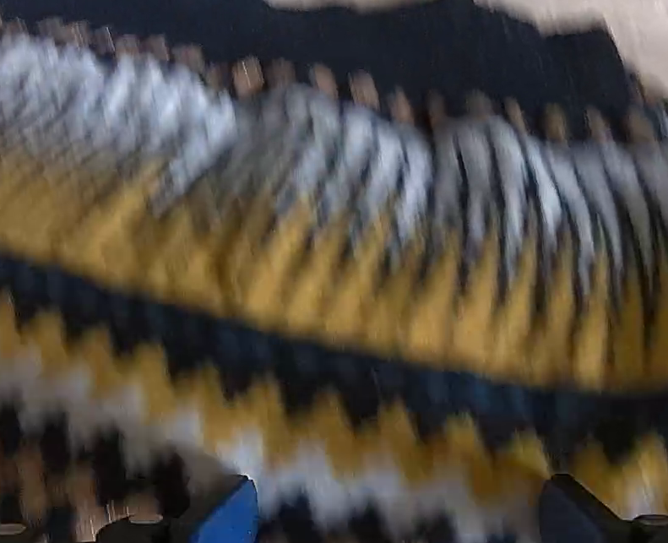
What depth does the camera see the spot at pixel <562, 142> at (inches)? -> The camera is 7.8 inches from the spot at pixel <562, 142>.
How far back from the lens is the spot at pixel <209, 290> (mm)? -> Roughly 170 millimeters.
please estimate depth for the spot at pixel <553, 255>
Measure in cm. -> That's 17.5 centimeters.
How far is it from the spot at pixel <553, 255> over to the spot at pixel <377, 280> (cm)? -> Just about 5.2 centimeters.
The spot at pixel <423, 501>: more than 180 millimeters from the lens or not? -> no
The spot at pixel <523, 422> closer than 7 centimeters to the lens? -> no
